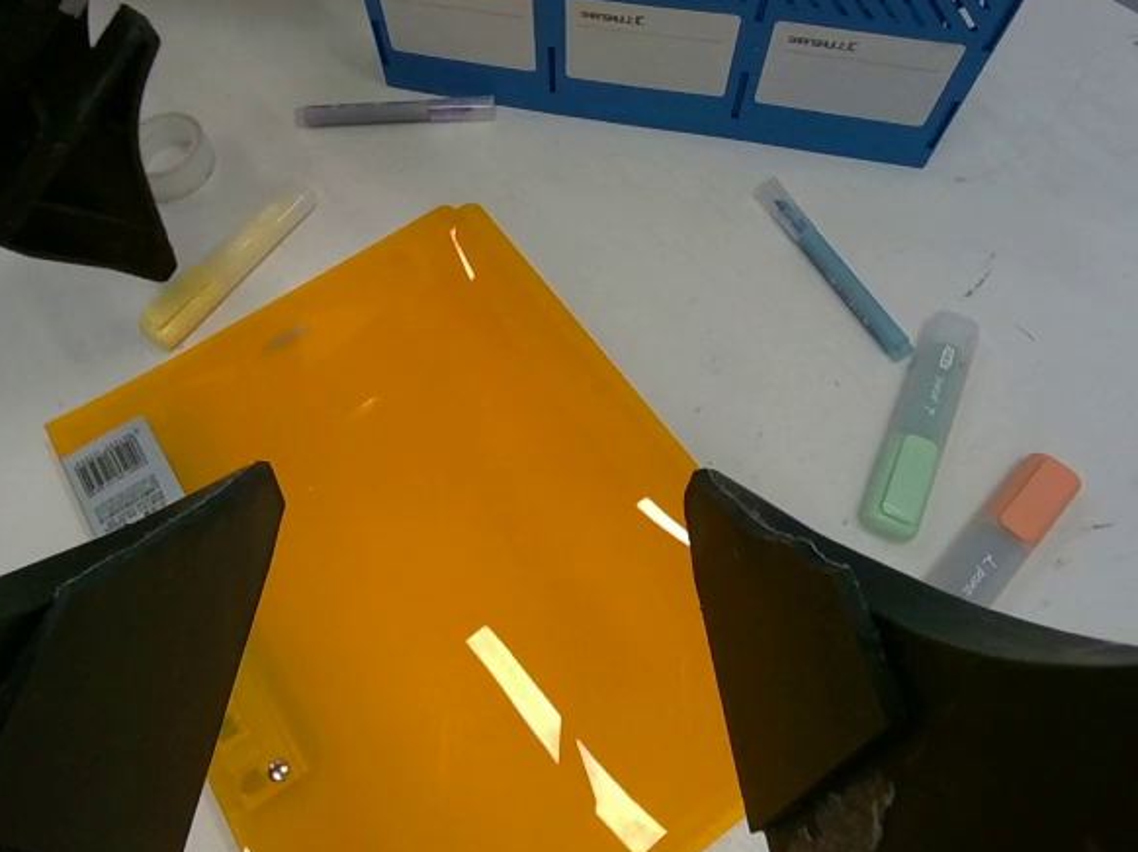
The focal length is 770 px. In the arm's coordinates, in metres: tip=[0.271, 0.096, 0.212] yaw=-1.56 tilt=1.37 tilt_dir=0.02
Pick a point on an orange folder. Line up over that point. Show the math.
Orange folder: at (476, 679)
Where the gripper would land: (518, 655)
Gap right in the image ≈ -0.017 m
Gap up in the image ≈ -0.010 m
Image right, in the arm's axes = (cos(yaw), sin(yaw)) = (cos(-1.56), sin(-1.56)) = (0.011, -1.000)
Image up, in the arm's axes = (-sin(yaw), cos(yaw)) = (1.000, 0.011)
Move = gap right × image right + gap up × image up = -0.017 × (0.011, -1.000) + (-0.010) × (1.000, 0.011) = (-0.010, 0.017) m
Goal = tip + move = (0.271, 0.096) + (-0.010, 0.017) = (0.261, 0.113) m
Distance to move = √((-0.010)² + 0.017²) = 0.01972 m
Lined up before moving (within 0.02 m)? 0.01972 < 0.02, so yes
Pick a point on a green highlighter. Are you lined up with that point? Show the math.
Green highlighter: at (900, 483)
Where the gripper would land: (518, 655)
Gap right in the image ≈ 0.166 m
Gap up in the image ≈ 0.068 m
Image right, in the arm's axes = (cos(yaw), sin(yaw)) = (cos(-1.56), sin(-1.56)) = (0.011, -1.000)
Image up, in the arm's axes = (-sin(yaw), cos(yaw)) = (1.000, 0.011)
Move = gap right × image right + gap up × image up = 0.166 × (0.011, -1.000) + 0.068 × (1.000, 0.011) = (0.070, -0.165) m
Goal = tip + move = (0.271, 0.096) + (0.070, -0.165) = (0.341, -0.069) m
Distance to move = √(0.070² + (-0.165)²) = 0.179 m
Lined up (within 0.02 m)? 0.179 ≥ 0.02, so no
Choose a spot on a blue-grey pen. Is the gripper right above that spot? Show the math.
Blue-grey pen: at (771, 194)
Where the gripper would land: (518, 655)
Gap right in the image ≈ 0.138 m
Gap up in the image ≈ 0.241 m
Image right, in the arm's axes = (cos(yaw), sin(yaw)) = (cos(-1.56), sin(-1.56)) = (0.011, -1.000)
Image up, in the arm's axes = (-sin(yaw), cos(yaw)) = (1.000, 0.011)
Move = gap right × image right + gap up × image up = 0.138 × (0.011, -1.000) + 0.241 × (1.000, 0.011) = (0.243, -0.135) m
Goal = tip + move = (0.271, 0.096) + (0.243, -0.135) = (0.514, -0.039) m
Distance to move = √(0.243² + (-0.135)²) = 0.278 m
Lined up (within 0.02 m)? 0.278 ≥ 0.02, so no
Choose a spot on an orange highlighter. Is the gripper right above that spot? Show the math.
Orange highlighter: at (1013, 522)
Where the gripper would land: (518, 655)
Gap right in the image ≈ 0.210 m
Gap up in the image ≈ 0.050 m
Image right, in the arm's axes = (cos(yaw), sin(yaw)) = (cos(-1.56), sin(-1.56)) = (0.011, -1.000)
Image up, in the arm's axes = (-sin(yaw), cos(yaw)) = (1.000, 0.011)
Move = gap right × image right + gap up × image up = 0.210 × (0.011, -1.000) + 0.050 × (1.000, 0.011) = (0.052, -0.209) m
Goal = tip + move = (0.271, 0.096) + (0.052, -0.209) = (0.323, -0.113) m
Distance to move = √(0.052² + (-0.209)²) = 0.215 m
Lined up (within 0.02 m)? 0.215 ≥ 0.02, so no
